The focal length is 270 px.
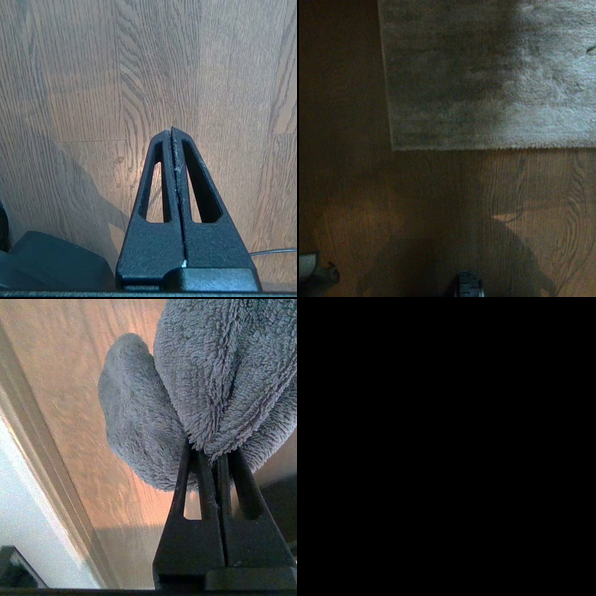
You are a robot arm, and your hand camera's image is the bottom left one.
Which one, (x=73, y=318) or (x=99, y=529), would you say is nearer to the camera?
(x=73, y=318)

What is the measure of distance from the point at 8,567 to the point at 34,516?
0.15 m

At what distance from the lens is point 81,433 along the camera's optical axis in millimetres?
520

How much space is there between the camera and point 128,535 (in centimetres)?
71.3

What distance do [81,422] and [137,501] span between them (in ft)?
0.75

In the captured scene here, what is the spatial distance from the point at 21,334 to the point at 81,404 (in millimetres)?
129

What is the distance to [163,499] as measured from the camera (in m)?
0.61

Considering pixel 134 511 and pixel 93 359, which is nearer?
pixel 93 359

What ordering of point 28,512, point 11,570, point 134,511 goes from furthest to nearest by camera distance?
point 134,511 > point 28,512 > point 11,570

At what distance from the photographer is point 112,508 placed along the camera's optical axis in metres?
0.65

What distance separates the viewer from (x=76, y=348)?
1.388 ft

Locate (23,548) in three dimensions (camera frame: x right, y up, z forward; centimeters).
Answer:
(-20.4, -16.8, 47.6)

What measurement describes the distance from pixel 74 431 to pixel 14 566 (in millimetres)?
239

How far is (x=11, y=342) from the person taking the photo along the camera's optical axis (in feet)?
1.40

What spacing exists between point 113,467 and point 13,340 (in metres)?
0.28

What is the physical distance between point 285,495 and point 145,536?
391mm

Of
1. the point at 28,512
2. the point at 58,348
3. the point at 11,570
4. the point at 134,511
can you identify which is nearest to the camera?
the point at 11,570

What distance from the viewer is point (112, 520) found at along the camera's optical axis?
0.68 meters

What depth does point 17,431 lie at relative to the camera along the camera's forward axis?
0.45 meters

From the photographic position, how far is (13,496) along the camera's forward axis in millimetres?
453

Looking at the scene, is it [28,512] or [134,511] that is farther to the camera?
[134,511]

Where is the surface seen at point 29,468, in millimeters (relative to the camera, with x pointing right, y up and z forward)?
(-198, -36, 486)

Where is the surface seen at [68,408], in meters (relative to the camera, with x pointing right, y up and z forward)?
(-0.135, 0.067, 0.490)
